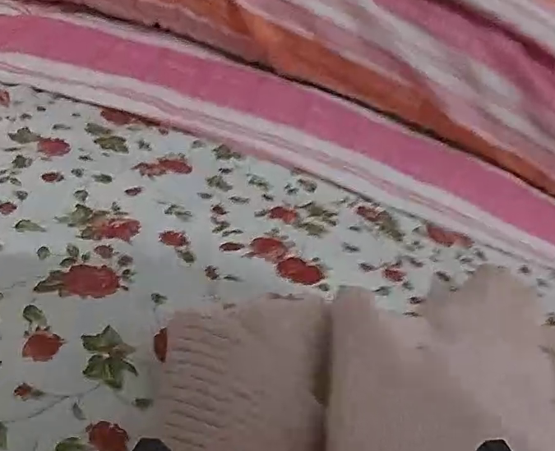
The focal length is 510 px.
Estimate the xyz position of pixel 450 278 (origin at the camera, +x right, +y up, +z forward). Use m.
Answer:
(0.108, -0.031, 0.301)

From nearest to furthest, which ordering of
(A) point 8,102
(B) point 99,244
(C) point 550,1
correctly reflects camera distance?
(B) point 99,244 < (A) point 8,102 < (C) point 550,1

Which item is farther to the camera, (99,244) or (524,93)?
(524,93)

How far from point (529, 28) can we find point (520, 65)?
0.033 m

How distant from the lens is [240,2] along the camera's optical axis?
35.4 centimetres

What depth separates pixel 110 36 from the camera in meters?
0.378

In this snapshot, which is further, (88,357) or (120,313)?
(120,313)

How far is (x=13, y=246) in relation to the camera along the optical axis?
19.3 centimetres

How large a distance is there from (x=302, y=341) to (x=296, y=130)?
0.696ft

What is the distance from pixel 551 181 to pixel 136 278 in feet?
1.239

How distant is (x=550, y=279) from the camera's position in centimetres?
34.8

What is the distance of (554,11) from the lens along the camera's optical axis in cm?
35.5

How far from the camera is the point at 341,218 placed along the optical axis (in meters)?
0.308

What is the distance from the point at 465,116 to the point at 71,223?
1.024 ft

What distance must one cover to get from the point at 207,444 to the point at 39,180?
167 mm

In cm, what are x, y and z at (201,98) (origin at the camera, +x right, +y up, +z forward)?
(-5.5, 9.2, 35.0)

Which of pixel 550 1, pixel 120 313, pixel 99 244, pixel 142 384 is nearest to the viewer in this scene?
pixel 142 384

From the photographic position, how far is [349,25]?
361mm

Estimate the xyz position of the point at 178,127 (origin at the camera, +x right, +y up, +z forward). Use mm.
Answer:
(-65, 65, 323)

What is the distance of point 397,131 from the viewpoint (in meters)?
0.396

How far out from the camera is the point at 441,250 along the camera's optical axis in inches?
12.73

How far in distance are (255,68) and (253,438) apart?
332 mm

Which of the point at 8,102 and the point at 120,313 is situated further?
the point at 8,102
